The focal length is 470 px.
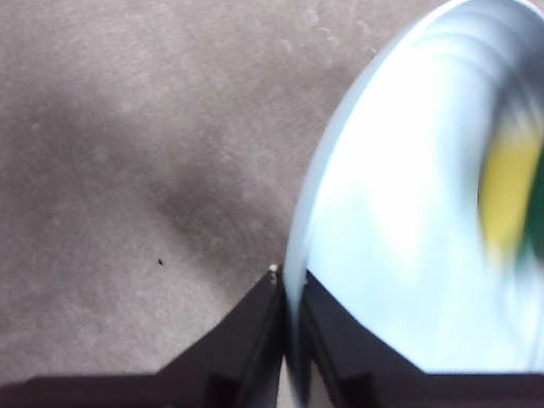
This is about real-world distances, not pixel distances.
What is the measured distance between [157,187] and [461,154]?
0.651 ft

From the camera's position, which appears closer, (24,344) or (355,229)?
(355,229)

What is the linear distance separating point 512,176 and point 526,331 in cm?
6.4

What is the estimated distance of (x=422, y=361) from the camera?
0.17m

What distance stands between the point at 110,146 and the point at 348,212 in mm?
212

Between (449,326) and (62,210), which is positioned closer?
(449,326)

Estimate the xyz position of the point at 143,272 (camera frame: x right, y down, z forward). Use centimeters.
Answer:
(-7.9, 4.2, 29.7)

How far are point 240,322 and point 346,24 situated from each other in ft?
1.15

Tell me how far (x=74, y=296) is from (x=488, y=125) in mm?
240

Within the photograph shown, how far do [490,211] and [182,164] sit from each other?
0.20 m

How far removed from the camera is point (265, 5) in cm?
37.7

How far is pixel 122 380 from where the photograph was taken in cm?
5.8

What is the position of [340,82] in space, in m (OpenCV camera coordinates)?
(0.054, -0.097, 0.374)

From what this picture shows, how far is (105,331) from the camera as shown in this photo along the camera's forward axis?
28.4cm

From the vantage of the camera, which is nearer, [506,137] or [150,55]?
[506,137]

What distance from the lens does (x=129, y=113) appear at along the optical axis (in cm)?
32.3

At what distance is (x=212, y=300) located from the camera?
0.30 m

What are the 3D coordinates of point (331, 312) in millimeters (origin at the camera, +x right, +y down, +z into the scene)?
(13, 23, 101)

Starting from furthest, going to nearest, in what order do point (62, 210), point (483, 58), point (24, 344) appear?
point (62, 210) → point (24, 344) → point (483, 58)

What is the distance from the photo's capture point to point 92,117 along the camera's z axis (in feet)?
1.04

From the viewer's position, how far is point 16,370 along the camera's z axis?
0.27m

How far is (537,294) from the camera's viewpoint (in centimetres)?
19.7

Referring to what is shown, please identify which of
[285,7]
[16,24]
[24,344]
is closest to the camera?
[24,344]
